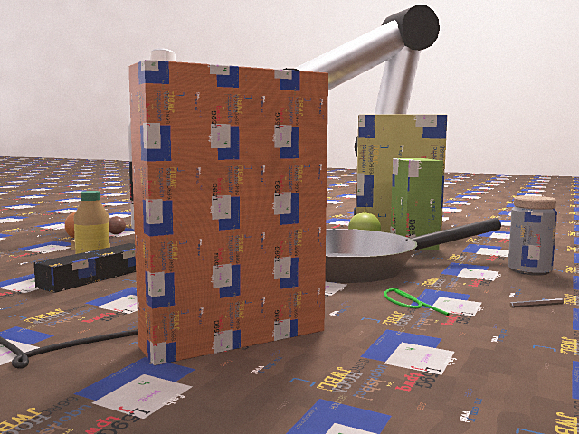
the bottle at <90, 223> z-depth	88cm.
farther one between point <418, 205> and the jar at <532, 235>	Point <418, 205>.
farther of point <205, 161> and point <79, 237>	Point <79, 237>.
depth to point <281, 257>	59cm.
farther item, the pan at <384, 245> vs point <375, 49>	Point <375, 49>.
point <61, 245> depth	109cm.
